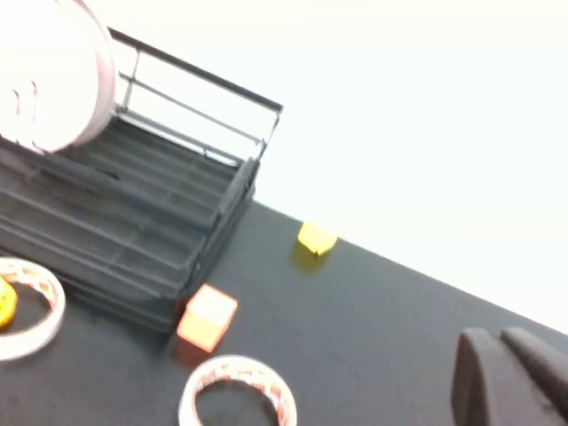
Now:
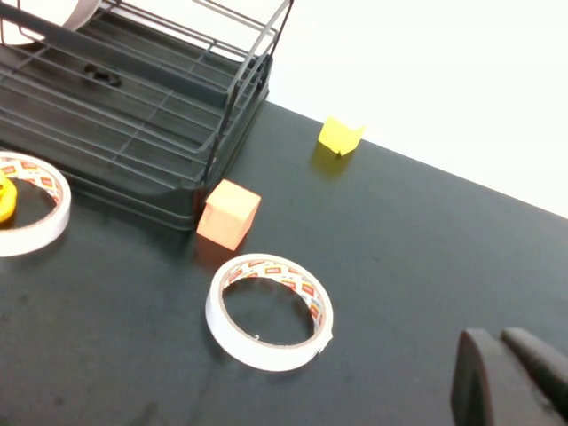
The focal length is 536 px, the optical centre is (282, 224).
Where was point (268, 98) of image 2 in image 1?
[254, 196]
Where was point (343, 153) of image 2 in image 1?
[319, 253]
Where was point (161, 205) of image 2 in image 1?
[146, 309]
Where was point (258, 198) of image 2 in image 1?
[235, 304]
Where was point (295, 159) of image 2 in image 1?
[275, 258]
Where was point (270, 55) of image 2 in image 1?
[258, 160]
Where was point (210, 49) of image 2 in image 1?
[204, 153]
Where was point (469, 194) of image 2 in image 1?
[437, 293]
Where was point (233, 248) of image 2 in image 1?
[210, 350]
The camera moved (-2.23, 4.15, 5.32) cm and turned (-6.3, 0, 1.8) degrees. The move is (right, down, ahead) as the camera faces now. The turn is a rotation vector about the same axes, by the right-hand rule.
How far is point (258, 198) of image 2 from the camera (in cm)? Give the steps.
Match in image 1: (235, 304)
Lens distortion: small
Without the rotation = (235, 304) rotated by (6.3, 0, -1.8) degrees = (237, 246)
Disparity in y = 246 − 198 = 48 px
Pixels from centre = 246 − 224 = 22 px
Depth = (focal length × move down − pixels from centre × move ahead) / disparity = (536 × 4.15 − 22 × 5.32) / 48 = (2224.4 − 117.04) / 48 = 2107.36 / 48 = 43.9 cm
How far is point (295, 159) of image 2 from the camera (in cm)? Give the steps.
Match in image 1: (275, 258)
Lens distortion: small
Without the rotation = (275, 258) rotated by (6.3, 0, -1.8) degrees = (275, 199)
Disparity in y = 199 − 159 = 40 px
Pixels from centre = 199 − 224 = -25 px
Depth = (focal length × move down − pixels from centre × move ahead) / disparity = (536 × 4.15 − (-25) × 5.32) / 40 = (2224.4 − (-133)) / 40 = 2357.4 / 40 = 58.9 cm
